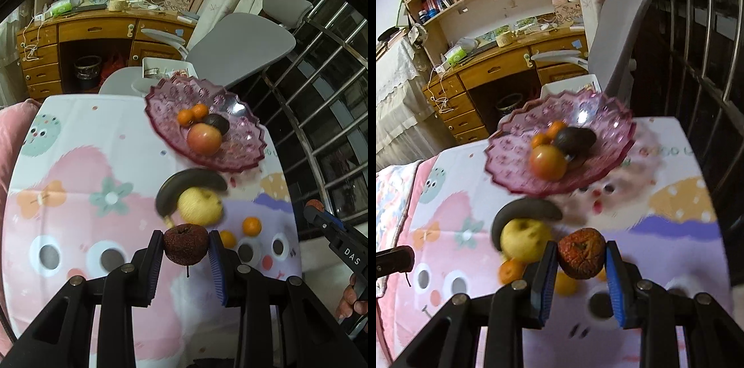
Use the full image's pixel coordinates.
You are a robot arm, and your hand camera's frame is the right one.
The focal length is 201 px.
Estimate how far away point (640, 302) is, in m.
0.072
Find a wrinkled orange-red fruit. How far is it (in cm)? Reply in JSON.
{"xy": [581, 257], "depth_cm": 10.7}
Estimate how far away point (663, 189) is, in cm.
31.9
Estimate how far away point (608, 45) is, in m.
0.475
